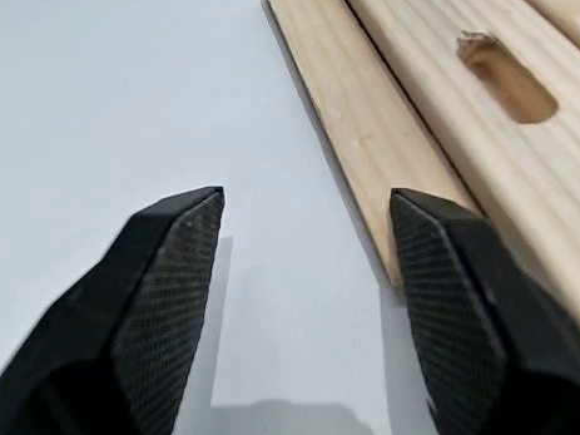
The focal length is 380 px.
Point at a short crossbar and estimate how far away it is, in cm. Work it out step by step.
Pixel: (361, 114)
Edges: (328, 142), (411, 105)
Size in pixels = sqrt((411 - 328)^2 + (142 - 105)^2) = 91 px
Physical size ≈ 3.0 cm
Distance from the camera = focal length * physical size / size in pixels = 380 * 3.0 / 91 = 12.5 cm
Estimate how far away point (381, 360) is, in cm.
9.7
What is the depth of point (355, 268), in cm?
11.0
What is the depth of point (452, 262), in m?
0.064
